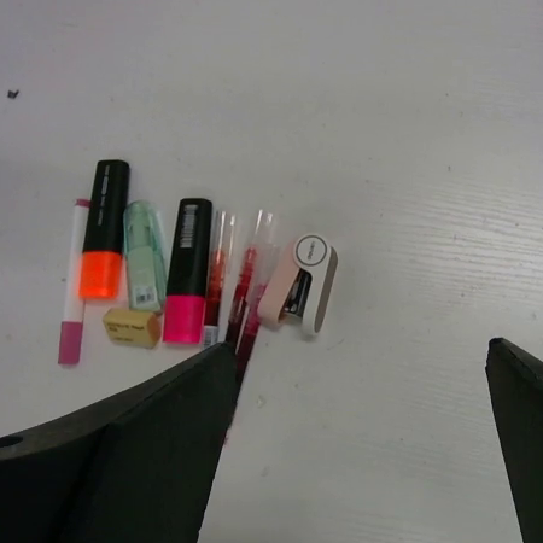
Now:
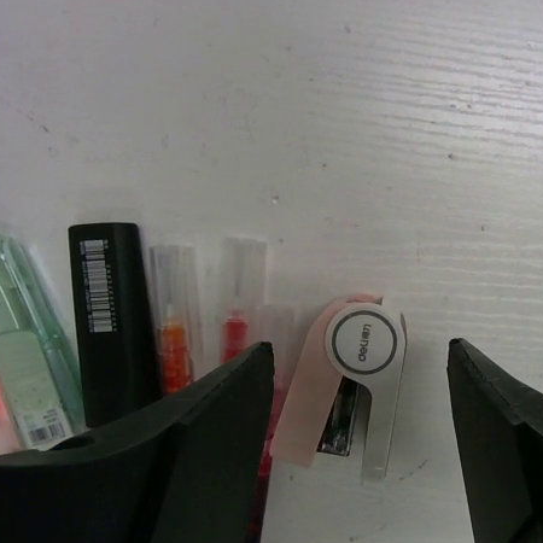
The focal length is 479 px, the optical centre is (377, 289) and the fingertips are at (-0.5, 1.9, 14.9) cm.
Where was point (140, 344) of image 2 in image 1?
[202, 256]
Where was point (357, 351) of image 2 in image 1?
[307, 254]
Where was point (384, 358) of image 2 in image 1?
[320, 258]
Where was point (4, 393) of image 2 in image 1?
[127, 275]
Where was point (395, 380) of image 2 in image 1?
[324, 270]
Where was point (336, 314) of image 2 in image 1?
[300, 237]
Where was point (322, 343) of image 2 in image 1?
[291, 251]
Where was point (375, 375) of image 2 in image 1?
[315, 267]
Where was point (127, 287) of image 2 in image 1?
[202, 227]
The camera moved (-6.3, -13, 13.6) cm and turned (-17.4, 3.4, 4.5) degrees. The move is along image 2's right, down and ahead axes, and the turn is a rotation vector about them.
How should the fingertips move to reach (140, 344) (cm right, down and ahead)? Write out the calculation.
In image 1: (202, 256)
Lens distortion: small
Corrected for the turn = (202, 256) rotated by (17.4, -3.4, -4.5) degrees = (147, 116)
Parallax in y = 116 - 344 = -228 px
Pixels from centre = 116 - 289 = -173 px
Depth = (focal length * move down - pixels from centre * move ahead) / parallax = (479 * (-13) - (-173) * 13.6) / (-228) = (-6227 - (-2352.8)) / (-228) = -3874.2 / (-228) = 17.0 cm
Right of the camera = (x - centre x) * depth / focal length = (140 - 377) * 17.0 / 479 = -8.4 cm
Down from the camera = (y - centre y) * depth / focal length = (344 - 289) * 17.0 / 479 = 2.0 cm
From the fingertips = (right, down, depth) - fingertips = (-8.4, 2.0, 17.0) - (-0.5, 1.9, 14.9) = (-7.9, 0.1, 2.1) cm
Between the fingers? no
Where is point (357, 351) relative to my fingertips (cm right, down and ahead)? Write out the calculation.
In image 1: (307, 254)
Lens distortion: small
Corrected for the turn = (307, 254) rotated by (17.4, -3.4, -4.5) degrees = (263, 106)
Parallax in y = 106 - 351 = -245 px
Pixels from centre = 106 - 289 = -183 px
Depth = (focal length * move down - pixels from centre * move ahead) / parallax = (479 * (-13) - (-183) * 13.6) / (-245) = (-6227 - (-2488.8)) / (-245) = -3738.2 / (-245) = 15.3 cm
Right of the camera = (x - centre x) * depth / focal length = (357 - 377) * 15.3 / 479 = -0.6 cm
Down from the camera = (y - centre y) * depth / focal length = (351 - 289) * 15.3 / 479 = 2.0 cm
From the fingertips = (right, down, depth) - fingertips = (-0.6, 2.0, 15.3) - (-0.5, 1.9, 14.9) = (-0.1, 0.1, 0.4) cm
Between the fingers? yes
